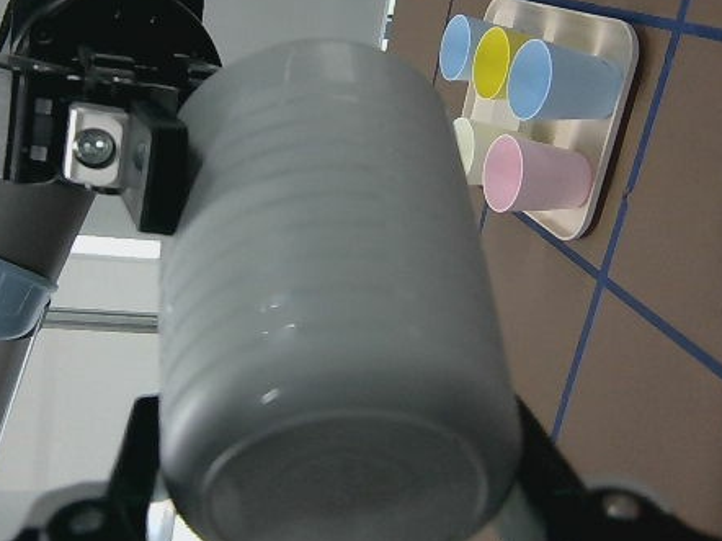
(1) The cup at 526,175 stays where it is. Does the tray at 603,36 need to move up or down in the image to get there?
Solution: down
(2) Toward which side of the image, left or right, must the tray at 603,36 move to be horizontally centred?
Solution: left
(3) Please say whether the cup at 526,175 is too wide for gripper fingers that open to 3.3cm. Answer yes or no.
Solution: yes
